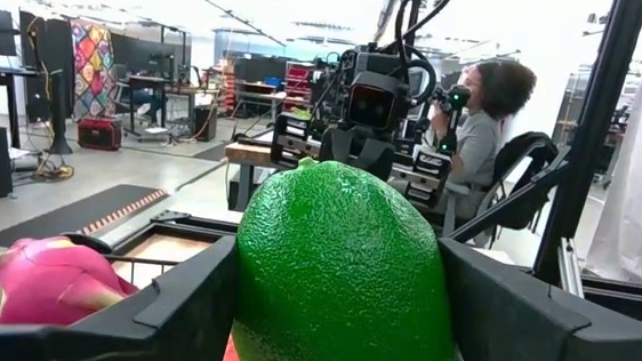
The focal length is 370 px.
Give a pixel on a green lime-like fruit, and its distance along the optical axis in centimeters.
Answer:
(342, 278), 8.4 centimeters

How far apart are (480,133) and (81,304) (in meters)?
1.867

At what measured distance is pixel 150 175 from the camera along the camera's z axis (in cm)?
379.9

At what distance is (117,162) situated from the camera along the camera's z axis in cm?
408.3

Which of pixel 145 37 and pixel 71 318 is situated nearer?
pixel 71 318

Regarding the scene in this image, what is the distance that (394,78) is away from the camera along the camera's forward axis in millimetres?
381

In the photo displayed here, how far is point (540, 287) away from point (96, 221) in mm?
3084

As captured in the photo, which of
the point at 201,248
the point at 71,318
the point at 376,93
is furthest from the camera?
the point at 201,248

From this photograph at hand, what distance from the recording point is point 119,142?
4.699 m

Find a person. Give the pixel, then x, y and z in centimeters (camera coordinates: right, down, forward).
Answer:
(488, 114), at (82.1, -32.2, 184.4)

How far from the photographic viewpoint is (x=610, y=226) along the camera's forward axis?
9.115 feet

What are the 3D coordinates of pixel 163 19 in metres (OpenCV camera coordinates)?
(-2.179, -2.223, 5.103)

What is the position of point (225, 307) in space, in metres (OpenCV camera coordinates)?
(-0.023, 0.031, 0.088)

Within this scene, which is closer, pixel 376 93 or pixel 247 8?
pixel 376 93

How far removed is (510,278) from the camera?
0.078 meters

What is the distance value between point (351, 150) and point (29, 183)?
3855mm

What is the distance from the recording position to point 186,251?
64.2 centimetres

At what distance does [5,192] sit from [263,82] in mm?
3421

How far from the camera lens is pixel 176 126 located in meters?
5.453
